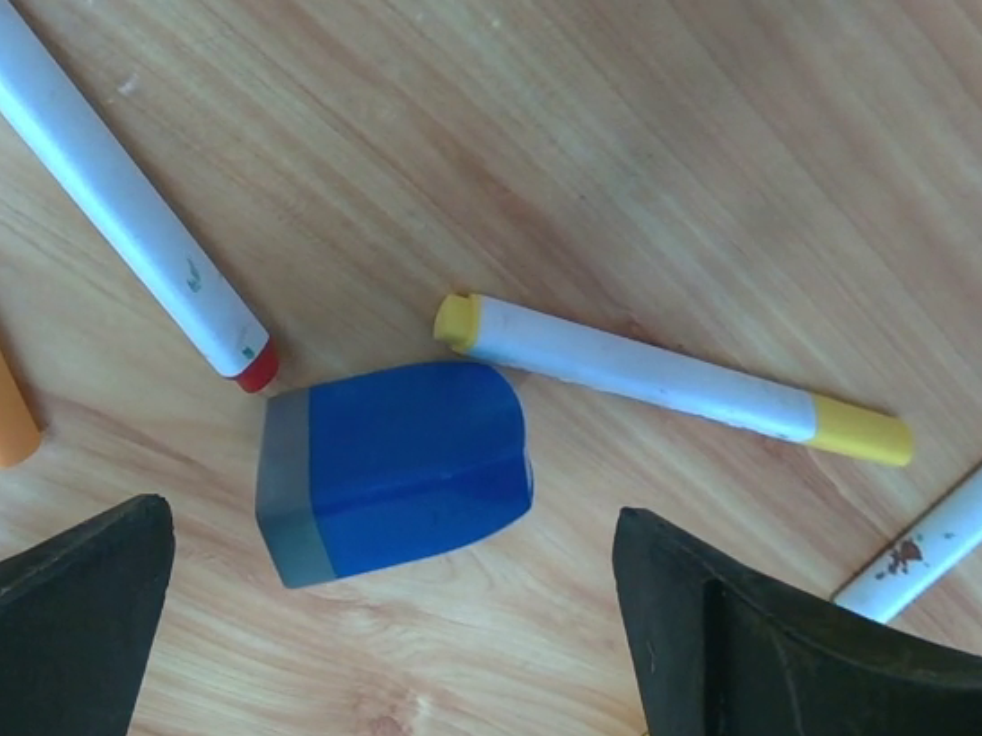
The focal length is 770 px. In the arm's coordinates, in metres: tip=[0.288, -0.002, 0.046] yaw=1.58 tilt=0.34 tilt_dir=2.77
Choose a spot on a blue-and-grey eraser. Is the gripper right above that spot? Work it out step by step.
Blue-and-grey eraser: at (394, 471)
Spot straight below the gripper: (388, 519)
Gap right in the picture ≈ 0.001 m
Gap up in the picture ≈ 0.014 m
Picture right, in the arm's axes = (cos(yaw), sin(yaw)) = (cos(1.58), sin(1.58)) = (-0.009, 1.000)
Picture up, in the arm's axes = (-sin(yaw), cos(yaw)) = (-1.000, -0.009)
Move = gap right × picture right + gap up × picture up = 0.001 × (-0.009, 1.000) + 0.014 × (-1.000, -0.009) = (-0.014, 0.001) m
New position = tip + move = (0.288, -0.002) + (-0.014, 0.001) = (0.274, -0.001) m
Distance to move = √((-0.014)² + 0.001²) = 0.014 m
Lined up (within 0.02 m)? 0.014 < 0.02, so yes
